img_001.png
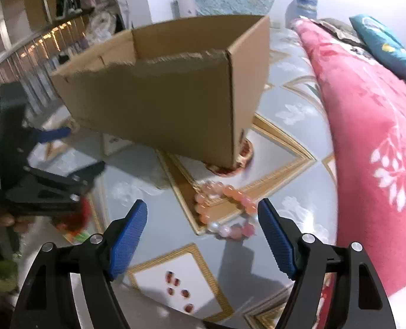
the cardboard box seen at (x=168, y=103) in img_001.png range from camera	134 millimetres
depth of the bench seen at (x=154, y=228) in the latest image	147 millimetres
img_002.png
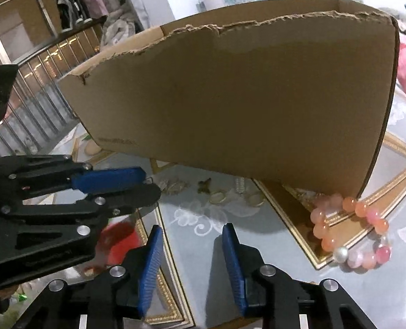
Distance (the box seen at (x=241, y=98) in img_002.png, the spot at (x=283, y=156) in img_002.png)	43 millimetres
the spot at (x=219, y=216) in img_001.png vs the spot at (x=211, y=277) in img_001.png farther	the spot at (x=219, y=216) in img_001.png
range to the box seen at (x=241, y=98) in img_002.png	106 millimetres
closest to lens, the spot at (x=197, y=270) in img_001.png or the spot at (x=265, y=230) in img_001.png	the spot at (x=265, y=230) in img_001.png
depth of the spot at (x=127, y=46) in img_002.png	267 millimetres
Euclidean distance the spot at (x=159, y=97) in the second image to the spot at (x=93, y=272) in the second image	142 millimetres
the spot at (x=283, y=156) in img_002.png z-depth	121 millimetres
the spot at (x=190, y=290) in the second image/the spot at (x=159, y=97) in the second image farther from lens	the spot at (x=159, y=97) in the second image
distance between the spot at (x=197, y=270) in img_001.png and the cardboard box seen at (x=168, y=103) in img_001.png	131 millimetres
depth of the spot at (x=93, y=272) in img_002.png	135 millimetres
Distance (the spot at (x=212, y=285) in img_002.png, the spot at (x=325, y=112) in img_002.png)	110 millimetres
